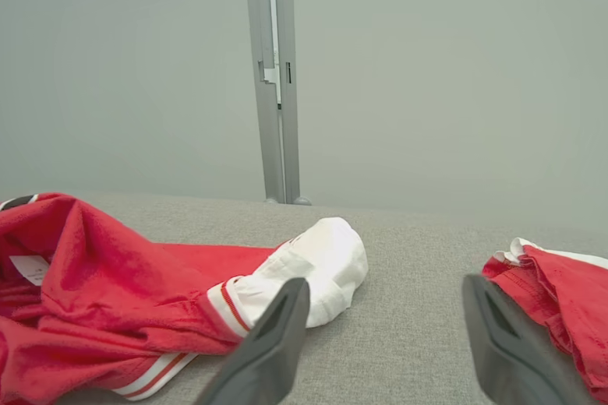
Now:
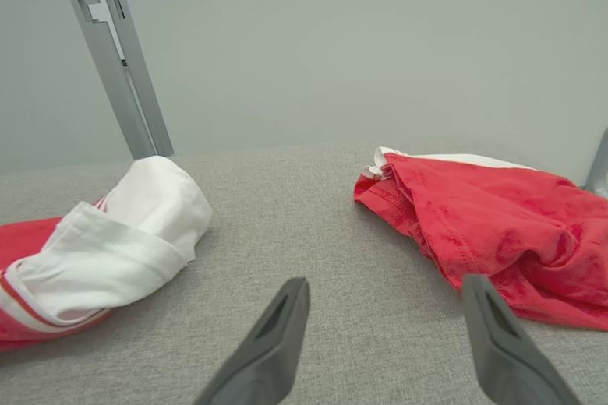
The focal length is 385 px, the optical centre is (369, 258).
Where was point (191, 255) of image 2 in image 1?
[349, 303]
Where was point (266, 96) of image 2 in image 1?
[387, 161]
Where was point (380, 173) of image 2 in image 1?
[515, 261]
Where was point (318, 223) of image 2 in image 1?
[451, 295]
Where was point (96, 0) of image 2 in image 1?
[271, 65]
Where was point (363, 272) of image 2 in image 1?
hidden
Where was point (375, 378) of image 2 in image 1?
out of view
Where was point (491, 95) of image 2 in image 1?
[600, 189]
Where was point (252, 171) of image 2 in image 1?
[388, 234]
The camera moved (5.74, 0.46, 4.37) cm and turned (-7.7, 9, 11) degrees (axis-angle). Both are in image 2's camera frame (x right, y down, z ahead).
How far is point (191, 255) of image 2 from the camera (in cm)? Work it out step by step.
Same point in image 1: (349, 303)
Lens distortion: small
Without the rotation = (349, 303) rotated by (7.7, -9, -11) degrees = (292, 261)
Shift in x = 292 - 191 = 101 px
Pixels from centre = 292 - 369 = -77 px
Depth = (focal length * move right - pixels from centre * move ahead) / shift = (385 * 5.74 - (-77) * 4.37) / 101 = (2209.9 - (-336.49)) / 101 = 2546.39 / 101 = 25.2 cm
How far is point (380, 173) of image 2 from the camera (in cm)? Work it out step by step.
Same point in image 1: (515, 261)
Lens distortion: small
Without the rotation = (515, 261) rotated by (7.7, -9, -11) degrees = (444, 189)
Shift in x = 444 - 380 = 64 px
Pixels from centre = 444 - 369 = 75 px
Depth = (focal length * move right - pixels from centre * move ahead) / shift = (385 * 5.74 - 75 * 4.37) / 64 = (2209.9 - 327.75) / 64 = 1882.15 / 64 = 29.4 cm
